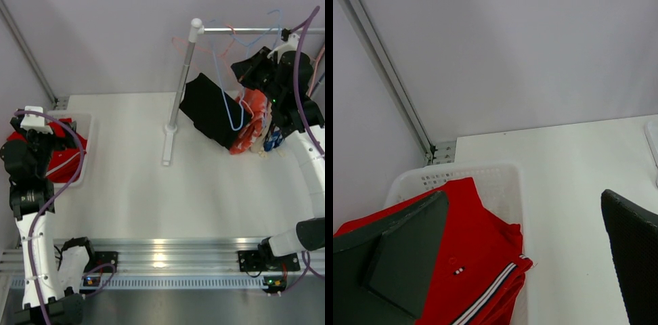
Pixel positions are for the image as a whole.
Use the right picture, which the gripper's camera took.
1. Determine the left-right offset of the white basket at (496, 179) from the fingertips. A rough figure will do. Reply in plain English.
For the fingers to line up with the white basket at (496, 179), the hand should shift 51 mm to the left.
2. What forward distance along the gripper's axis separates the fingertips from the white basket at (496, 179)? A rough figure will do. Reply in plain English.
The forward offset of the white basket at (496, 179) from the gripper's fingertips along the tool axis is 240 mm.
